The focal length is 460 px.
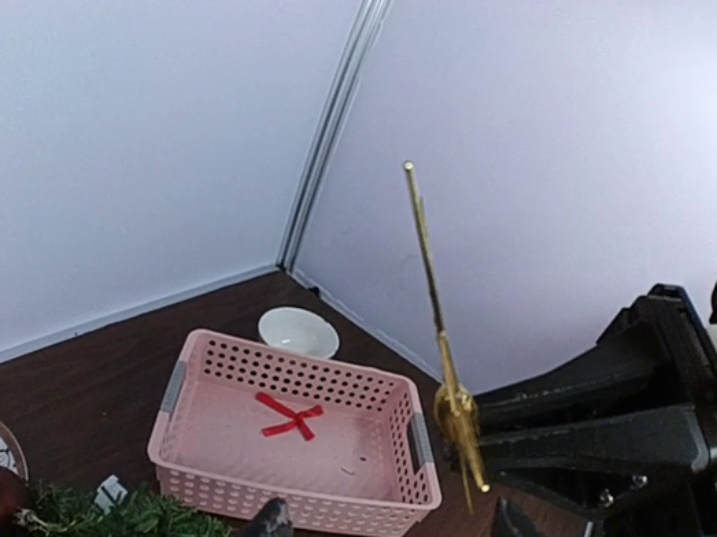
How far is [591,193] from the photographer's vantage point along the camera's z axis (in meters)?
0.612

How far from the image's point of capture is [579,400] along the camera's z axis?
0.444 ft

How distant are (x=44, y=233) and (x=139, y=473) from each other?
1.022 feet

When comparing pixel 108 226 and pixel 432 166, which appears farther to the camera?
pixel 432 166

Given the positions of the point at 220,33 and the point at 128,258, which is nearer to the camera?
the point at 220,33

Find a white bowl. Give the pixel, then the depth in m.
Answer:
(299, 333), 0.670 m

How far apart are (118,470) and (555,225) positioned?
666 mm

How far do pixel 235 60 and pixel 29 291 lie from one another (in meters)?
0.422

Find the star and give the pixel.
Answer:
(442, 339)

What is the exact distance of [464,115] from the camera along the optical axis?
0.700 meters

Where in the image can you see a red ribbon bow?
(289, 415)

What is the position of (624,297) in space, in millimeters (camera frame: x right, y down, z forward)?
(396, 42, 608)

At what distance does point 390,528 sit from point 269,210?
590 mm

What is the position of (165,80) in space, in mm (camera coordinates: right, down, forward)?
(-251, -243, 529)

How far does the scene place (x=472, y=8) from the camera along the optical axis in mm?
652

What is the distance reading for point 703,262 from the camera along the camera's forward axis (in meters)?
0.531

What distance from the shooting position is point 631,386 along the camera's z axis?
0.134 meters

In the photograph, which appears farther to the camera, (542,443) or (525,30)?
(525,30)

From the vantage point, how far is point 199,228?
2.361ft

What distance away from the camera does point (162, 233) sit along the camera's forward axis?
657mm
